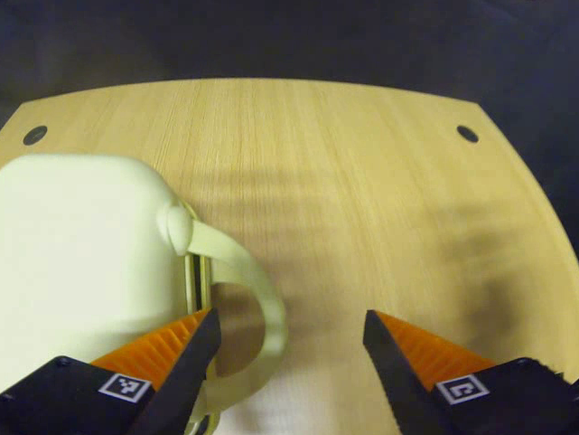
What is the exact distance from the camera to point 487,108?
0.533 meters

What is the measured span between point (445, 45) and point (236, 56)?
406 millimetres

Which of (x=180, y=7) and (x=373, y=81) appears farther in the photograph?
(x=373, y=81)

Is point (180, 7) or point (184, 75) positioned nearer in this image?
point (180, 7)

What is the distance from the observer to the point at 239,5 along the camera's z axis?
333 millimetres

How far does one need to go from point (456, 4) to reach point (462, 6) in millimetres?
14

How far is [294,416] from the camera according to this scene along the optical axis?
0.731 feet

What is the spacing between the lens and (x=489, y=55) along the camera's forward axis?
41.2 centimetres

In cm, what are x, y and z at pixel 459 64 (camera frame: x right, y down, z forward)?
(35.5, -35.3, 44.5)

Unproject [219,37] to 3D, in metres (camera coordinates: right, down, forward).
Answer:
(-0.119, -0.340, 0.388)

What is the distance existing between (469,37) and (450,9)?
3.44 inches

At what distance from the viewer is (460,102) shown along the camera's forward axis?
0.553m

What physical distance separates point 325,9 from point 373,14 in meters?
0.085

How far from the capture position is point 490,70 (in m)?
0.445

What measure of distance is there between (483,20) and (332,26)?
0.316 m

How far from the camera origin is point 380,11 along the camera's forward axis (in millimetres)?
349

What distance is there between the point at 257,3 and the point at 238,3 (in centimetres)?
3.2

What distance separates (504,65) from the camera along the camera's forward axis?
42.8cm

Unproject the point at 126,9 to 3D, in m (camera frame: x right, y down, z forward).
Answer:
(-0.269, -0.372, 0.290)

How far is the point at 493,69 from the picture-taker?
441 mm
